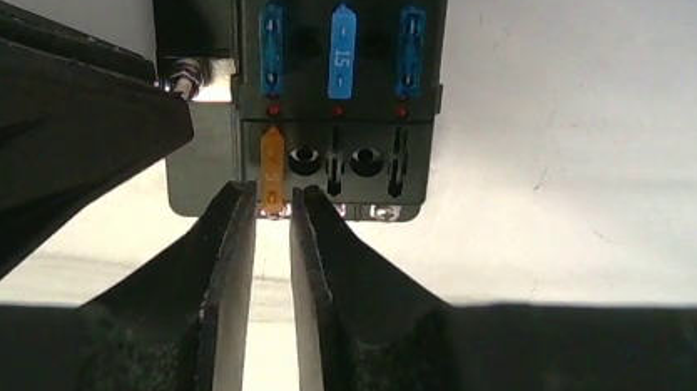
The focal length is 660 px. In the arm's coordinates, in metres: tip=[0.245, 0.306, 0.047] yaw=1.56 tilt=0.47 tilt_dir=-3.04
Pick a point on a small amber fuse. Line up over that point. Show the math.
Small amber fuse: at (273, 146)
Going straight down, the gripper lands at: (271, 130)
Offset right in the image ≈ 0.002 m
Offset up in the image ≈ 0.004 m
Image right, in the arm's axes = (cos(yaw), sin(yaw)) = (cos(1.56), sin(1.56)) = (0.011, 1.000)
Image up, in the arm's axes = (-sin(yaw), cos(yaw)) = (-1.000, 0.011)
Move = offset right · image right + offset up · image up = 0.002 · (0.011, 1.000) + 0.004 · (-1.000, 0.011) = (-0.004, 0.002) m
New position = tip + move = (0.245, 0.306) + (-0.004, 0.002) = (0.241, 0.308) m
Distance to move = √((-0.004)² + 0.002²) = 0.004 m
Lined up before moving (within 0.02 m)? 0.004 < 0.02, so yes
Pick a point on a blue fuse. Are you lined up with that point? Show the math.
Blue fuse: at (343, 20)
Going straight down, the gripper lands at: (271, 130)
Offset right in the image ≈ 0.019 m
Offset up in the image ≈ 0.037 m
Image right, in the arm's axes = (cos(yaw), sin(yaw)) = (cos(1.56), sin(1.56)) = (0.011, 1.000)
Image up, in the arm's axes = (-sin(yaw), cos(yaw)) = (-1.000, 0.011)
Move = offset right · image right + offset up · image up = 0.019 · (0.011, 1.000) + 0.037 · (-1.000, 0.011) = (-0.037, 0.019) m
New position = tip + move = (0.245, 0.306) + (-0.037, 0.019) = (0.208, 0.325) m
Distance to move = √((-0.037)² + 0.019²) = 0.042 m
Lined up (within 0.02 m)? 0.042 ≥ 0.02, so no
